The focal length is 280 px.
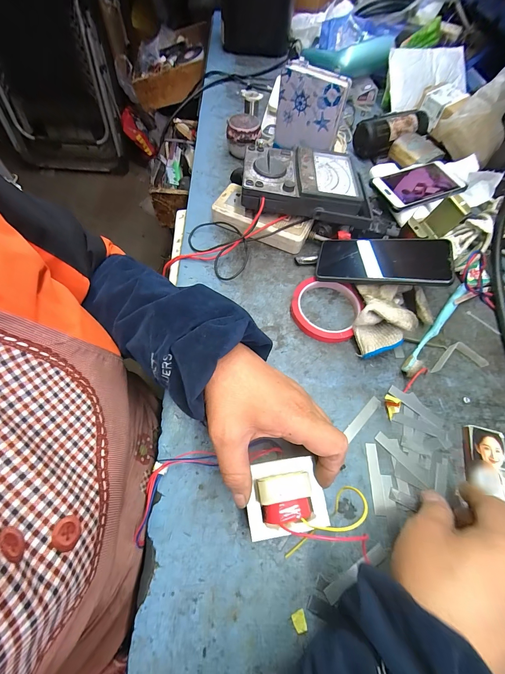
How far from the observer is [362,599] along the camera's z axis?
18.1cm

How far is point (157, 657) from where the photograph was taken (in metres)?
0.216

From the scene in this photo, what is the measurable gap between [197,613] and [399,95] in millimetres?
918

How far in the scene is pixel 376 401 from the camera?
1.058 feet

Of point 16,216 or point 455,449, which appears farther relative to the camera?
point 455,449

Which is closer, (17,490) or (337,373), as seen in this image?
(17,490)

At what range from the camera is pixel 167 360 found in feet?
0.827

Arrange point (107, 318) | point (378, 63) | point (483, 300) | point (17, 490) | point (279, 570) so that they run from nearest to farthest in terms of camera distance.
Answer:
point (17, 490)
point (279, 570)
point (107, 318)
point (483, 300)
point (378, 63)

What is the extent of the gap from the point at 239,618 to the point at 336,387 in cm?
22.9

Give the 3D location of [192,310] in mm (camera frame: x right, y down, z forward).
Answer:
(-56, -25, 260)

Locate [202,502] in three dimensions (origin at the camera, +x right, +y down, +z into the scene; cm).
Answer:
(-4.9, 16.0, 26.7)

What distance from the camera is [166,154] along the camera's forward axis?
2.249 feet

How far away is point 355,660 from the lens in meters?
0.164

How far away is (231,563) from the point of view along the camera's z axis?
0.247 meters

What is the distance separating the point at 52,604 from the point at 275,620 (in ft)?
0.603

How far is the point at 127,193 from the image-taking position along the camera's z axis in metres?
1.741

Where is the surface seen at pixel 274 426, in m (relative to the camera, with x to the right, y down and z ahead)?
(0.017, 0.071, 0.219)

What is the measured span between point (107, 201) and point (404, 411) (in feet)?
6.923

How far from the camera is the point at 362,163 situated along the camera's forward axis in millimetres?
542

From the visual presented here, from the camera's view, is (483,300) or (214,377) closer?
(214,377)

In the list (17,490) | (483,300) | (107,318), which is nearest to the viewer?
(17,490)

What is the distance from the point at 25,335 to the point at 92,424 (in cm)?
7.5

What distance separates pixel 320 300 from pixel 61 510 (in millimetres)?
343
